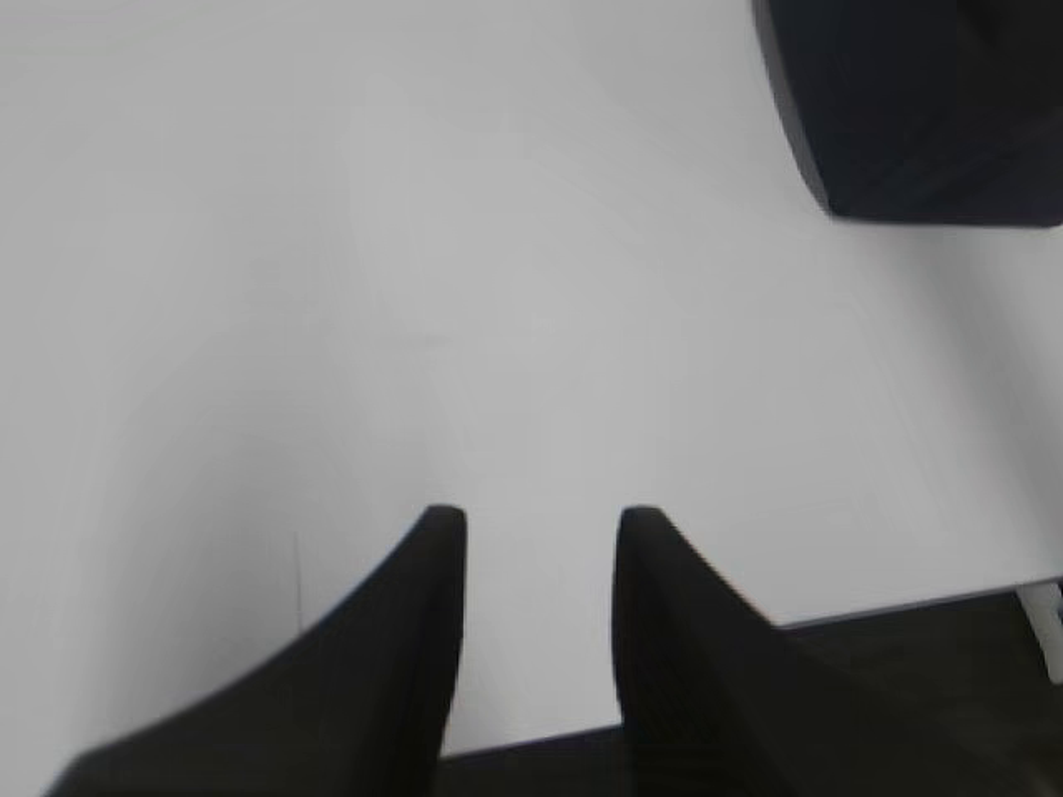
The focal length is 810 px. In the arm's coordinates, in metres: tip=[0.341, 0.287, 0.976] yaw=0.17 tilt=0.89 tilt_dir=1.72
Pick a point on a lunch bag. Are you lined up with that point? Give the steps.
Lunch bag: at (912, 118)
Going straight down, the gripper lands at: (520, 745)
Offset right in the image: about 0.177 m
Offset up in the image: about 0.263 m
Image right, in the arm's axes = (cos(yaw), sin(yaw)) = (cos(0.17), sin(0.17)) = (0.986, 0.169)
Image up, in the arm's axes = (-sin(yaw), cos(yaw)) = (-0.169, 0.986)
Move = offset right * image right + offset up * image up = 0.177 * (0.986, 0.169) + 0.263 * (-0.169, 0.986) = (0.130, 0.289) m
Goal = tip + move = (0.341, 0.287) + (0.130, 0.289) = (0.471, 0.576) m
Distance to move = sqrt(0.130^2 + 0.289^2) = 0.317 m
Lined up (within 0.02 m)? 0.317 >= 0.02, so no
